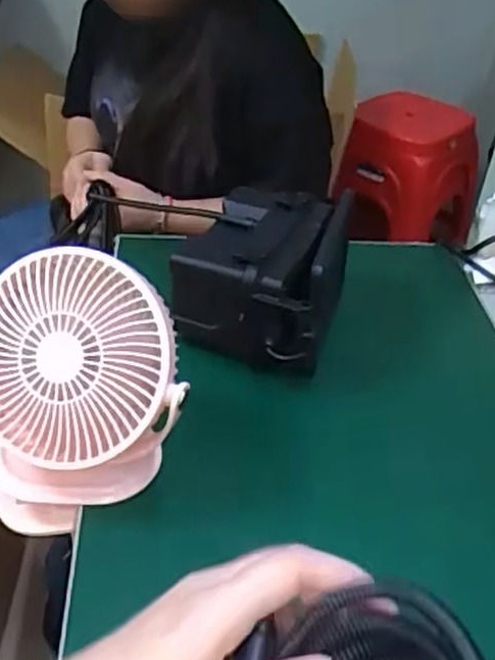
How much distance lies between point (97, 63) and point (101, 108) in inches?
4.31

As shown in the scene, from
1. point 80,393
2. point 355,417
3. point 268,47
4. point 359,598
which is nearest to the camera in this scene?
point 359,598

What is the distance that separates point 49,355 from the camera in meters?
0.518

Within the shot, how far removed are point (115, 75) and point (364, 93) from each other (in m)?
1.099

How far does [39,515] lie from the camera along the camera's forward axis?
57.1 centimetres

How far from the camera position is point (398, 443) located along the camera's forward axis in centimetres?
70.3

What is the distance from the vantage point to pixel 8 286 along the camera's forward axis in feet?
1.751

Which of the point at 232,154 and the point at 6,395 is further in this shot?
the point at 232,154

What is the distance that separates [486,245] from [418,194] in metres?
0.961

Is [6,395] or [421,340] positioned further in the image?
[421,340]

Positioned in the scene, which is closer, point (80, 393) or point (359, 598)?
point (359, 598)

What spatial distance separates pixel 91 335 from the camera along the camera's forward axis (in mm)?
510

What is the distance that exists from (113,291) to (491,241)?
0.460 m

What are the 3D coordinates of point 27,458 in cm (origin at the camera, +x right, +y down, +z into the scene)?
(-15.4, 8.9, 52.9)

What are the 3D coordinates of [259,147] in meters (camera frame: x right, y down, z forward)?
(0.015, -0.228, 0.906)

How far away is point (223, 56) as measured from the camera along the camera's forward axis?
0.862 metres

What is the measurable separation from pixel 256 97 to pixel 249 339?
0.352 metres

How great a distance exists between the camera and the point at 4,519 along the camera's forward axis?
0.580 m

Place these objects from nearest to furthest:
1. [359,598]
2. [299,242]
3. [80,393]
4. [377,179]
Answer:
[359,598]
[80,393]
[299,242]
[377,179]

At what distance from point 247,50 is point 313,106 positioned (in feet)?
0.405

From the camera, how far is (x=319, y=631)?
0.300 meters

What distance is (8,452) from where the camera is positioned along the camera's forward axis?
0.545m

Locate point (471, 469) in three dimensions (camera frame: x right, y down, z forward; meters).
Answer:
(0.208, 0.130, 0.693)
